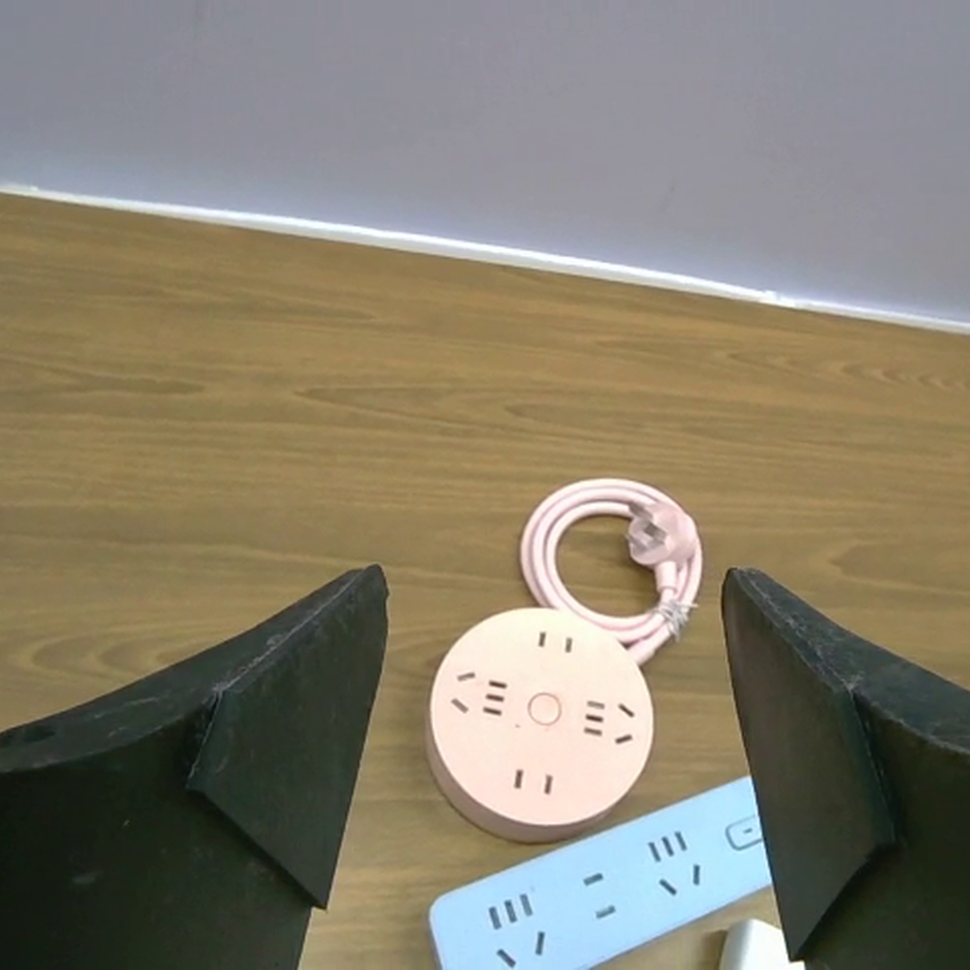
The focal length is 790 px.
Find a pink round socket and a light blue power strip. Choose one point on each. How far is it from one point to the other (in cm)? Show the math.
Pink round socket: pixel (542, 702), depth ≈ 35.2 cm
Light blue power strip: pixel (613, 890), depth ≈ 31.2 cm
Gap in the image plane ≈ 7.2 cm
Depth gap = 35.2 − 31.2 = 4.0 cm
Distance = √(gap in the image plane² + depth gap²) = √(7.2² + 4.0²) = 8.2 cm
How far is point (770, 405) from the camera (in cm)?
54.6
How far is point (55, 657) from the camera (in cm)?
34.3
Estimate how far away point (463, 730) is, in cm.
33.6
